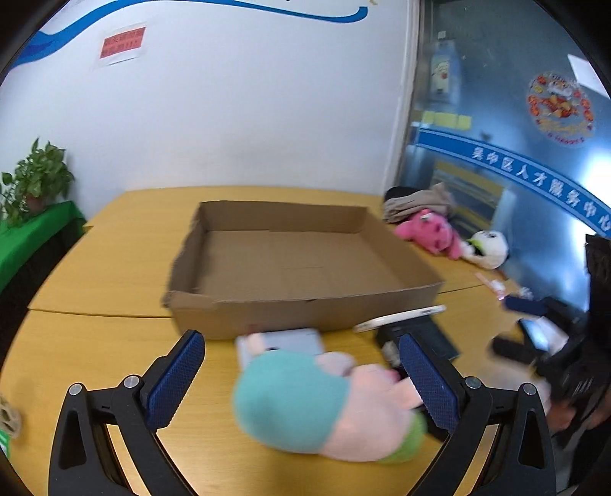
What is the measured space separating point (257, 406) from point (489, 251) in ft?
2.56

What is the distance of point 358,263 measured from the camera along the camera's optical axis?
1.718ft

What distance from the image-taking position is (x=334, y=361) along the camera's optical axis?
195mm

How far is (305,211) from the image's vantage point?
1.935 feet

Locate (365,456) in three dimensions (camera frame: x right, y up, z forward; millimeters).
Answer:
(55, -168, 147)

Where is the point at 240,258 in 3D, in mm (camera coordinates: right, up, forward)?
(-126, 11, 470)

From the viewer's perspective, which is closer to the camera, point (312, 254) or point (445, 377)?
point (445, 377)

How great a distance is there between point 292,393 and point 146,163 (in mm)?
1068

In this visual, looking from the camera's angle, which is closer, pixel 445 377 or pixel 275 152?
pixel 445 377

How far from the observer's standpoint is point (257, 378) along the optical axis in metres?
0.17

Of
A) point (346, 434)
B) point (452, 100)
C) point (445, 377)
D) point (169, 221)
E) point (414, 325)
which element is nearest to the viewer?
point (445, 377)

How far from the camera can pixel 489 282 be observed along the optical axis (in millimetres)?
546

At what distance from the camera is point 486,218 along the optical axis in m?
0.72

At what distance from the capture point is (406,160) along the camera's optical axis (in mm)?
1089

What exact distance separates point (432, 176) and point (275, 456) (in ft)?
4.03

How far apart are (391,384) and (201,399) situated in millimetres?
208

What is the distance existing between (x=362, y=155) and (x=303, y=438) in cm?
116.9

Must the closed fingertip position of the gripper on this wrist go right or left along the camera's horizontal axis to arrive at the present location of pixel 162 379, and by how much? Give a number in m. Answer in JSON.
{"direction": "left", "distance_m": 0.050}

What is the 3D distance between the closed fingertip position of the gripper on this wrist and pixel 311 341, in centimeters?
18.0

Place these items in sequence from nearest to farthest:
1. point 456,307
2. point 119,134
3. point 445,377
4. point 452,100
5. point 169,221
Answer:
point 445,377 < point 456,307 < point 169,221 < point 119,134 < point 452,100

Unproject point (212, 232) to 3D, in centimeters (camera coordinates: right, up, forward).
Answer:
(-22.2, 7.7, 54.7)

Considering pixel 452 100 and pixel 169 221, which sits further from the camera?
pixel 452 100

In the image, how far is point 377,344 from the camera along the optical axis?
0.33 m

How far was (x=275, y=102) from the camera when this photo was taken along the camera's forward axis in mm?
820

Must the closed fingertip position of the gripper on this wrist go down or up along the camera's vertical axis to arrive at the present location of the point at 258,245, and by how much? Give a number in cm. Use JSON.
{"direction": "up", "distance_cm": 7.5}

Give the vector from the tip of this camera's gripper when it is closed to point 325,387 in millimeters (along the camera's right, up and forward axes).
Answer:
(19, -66, 40)

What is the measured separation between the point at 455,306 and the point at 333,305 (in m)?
0.34
